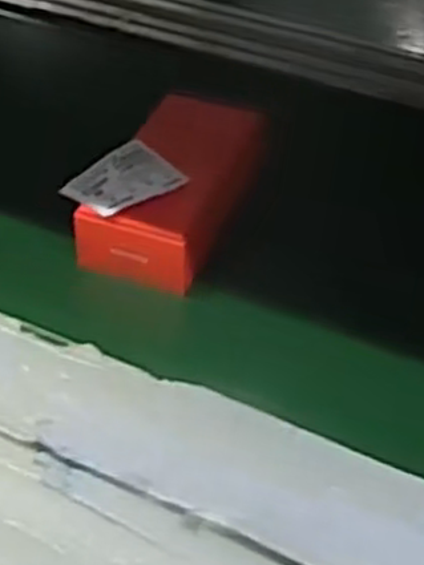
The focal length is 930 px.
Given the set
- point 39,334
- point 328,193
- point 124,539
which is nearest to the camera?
point 124,539

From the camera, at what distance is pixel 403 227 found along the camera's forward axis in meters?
0.920

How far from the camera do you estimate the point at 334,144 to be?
0.919 m

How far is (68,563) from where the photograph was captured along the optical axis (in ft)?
1.831

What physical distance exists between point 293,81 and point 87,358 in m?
0.401

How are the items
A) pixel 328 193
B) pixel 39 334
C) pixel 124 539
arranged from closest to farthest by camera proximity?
pixel 124 539 < pixel 39 334 < pixel 328 193

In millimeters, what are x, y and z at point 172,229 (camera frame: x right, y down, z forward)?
(-30, -40, 686)

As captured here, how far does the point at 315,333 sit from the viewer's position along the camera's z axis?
0.694 metres

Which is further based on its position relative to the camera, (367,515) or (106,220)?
(106,220)

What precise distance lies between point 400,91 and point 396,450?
409 mm

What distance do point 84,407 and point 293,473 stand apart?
5.66 inches

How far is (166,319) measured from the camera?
71.7 centimetres

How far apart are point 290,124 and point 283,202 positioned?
0.261ft

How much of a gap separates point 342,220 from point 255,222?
0.087 meters

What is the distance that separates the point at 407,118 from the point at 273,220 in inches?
6.54

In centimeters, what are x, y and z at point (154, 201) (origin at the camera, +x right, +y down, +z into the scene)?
(-4.4, -6.3, 71.0)

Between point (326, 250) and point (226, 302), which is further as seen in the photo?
point (326, 250)

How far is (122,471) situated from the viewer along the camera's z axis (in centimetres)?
60.0

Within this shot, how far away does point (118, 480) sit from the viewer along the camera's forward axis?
1.956ft

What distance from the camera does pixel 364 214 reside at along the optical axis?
0.924 m

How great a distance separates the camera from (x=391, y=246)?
0.926 metres

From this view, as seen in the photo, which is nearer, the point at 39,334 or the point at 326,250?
the point at 39,334

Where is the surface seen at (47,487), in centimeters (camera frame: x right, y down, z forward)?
(-10.2, 12.5, 59.2)
